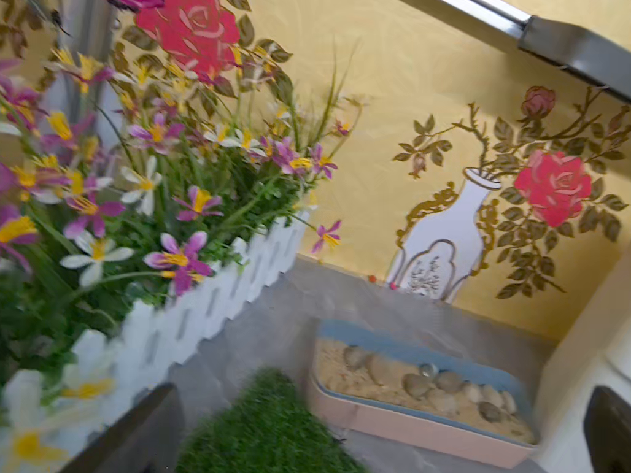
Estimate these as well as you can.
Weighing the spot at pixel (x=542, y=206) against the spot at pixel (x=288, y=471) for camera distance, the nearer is the spot at pixel (x=288, y=471).
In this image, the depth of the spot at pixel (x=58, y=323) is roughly 11 inches.
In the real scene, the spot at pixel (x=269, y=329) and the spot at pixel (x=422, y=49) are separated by 15 inches, point to point.
